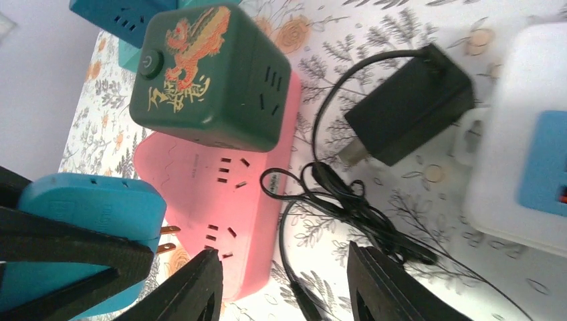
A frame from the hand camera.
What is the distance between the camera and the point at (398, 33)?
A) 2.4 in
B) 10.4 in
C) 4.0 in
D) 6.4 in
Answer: D) 6.4 in
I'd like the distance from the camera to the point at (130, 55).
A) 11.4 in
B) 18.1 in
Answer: A) 11.4 in
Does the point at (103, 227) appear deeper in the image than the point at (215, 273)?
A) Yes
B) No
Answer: A) Yes
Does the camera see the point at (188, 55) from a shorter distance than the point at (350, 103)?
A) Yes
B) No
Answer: A) Yes
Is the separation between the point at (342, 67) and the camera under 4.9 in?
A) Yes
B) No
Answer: B) No
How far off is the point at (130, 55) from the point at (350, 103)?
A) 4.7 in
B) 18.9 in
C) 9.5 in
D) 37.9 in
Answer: C) 9.5 in
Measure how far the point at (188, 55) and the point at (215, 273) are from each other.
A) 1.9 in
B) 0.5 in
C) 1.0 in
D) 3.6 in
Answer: D) 3.6 in
